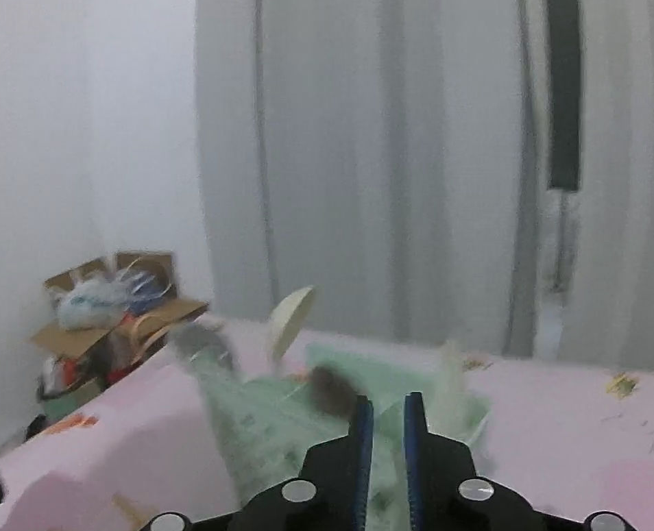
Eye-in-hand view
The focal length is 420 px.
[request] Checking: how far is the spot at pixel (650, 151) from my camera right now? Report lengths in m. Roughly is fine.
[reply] 0.75 metres.
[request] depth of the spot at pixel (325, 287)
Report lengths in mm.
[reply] 1330 millimetres.
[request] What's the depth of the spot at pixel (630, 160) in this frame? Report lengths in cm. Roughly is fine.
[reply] 79 centimetres.
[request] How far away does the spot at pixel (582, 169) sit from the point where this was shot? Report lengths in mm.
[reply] 866 millimetres.
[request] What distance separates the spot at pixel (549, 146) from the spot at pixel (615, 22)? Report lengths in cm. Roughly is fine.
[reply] 38 centimetres.
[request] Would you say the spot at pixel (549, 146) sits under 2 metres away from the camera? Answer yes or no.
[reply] Yes.
